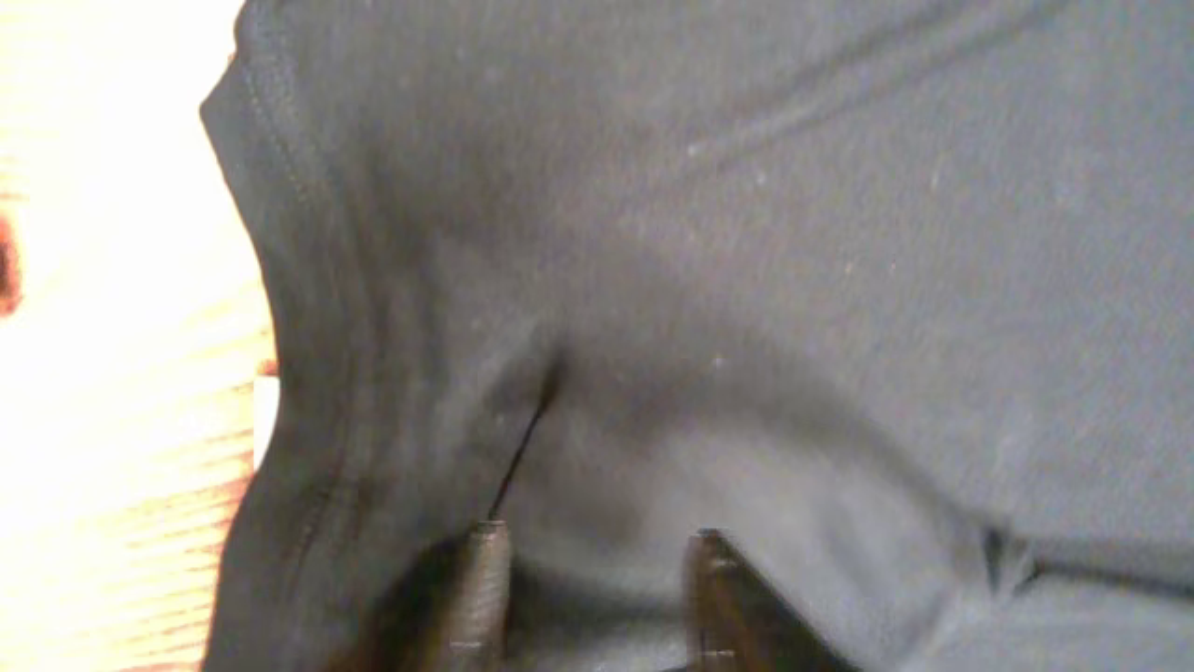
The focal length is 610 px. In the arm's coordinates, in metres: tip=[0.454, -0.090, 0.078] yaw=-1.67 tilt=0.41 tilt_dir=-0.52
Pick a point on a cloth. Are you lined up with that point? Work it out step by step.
Cloth: pixel (803, 223)
Where the gripper would land: (544, 429)
Gap right in the picture ≈ 0.079 m
Gap up in the picture ≈ 0.063 m
Picture right, in the arm's axes = (cos(yaw), sin(yaw)) = (cos(-1.67), sin(-1.67)) = (-0.099, -0.995)
Picture up, in the arm's axes = (-sin(yaw), cos(yaw)) = (0.995, -0.099)
Move = gap right × picture right + gap up × picture up = 0.079 × (-0.099, -0.995) + 0.063 × (0.995, -0.099) = (0.055, -0.085) m
Goal = tip + move = (0.454, -0.090) + (0.055, -0.085) = (0.509, -0.175) m
Distance to move = √(0.055² + (-0.085)²) = 0.101 m
Lined up (within 0.02 m)? 0.101 ≥ 0.02, so no
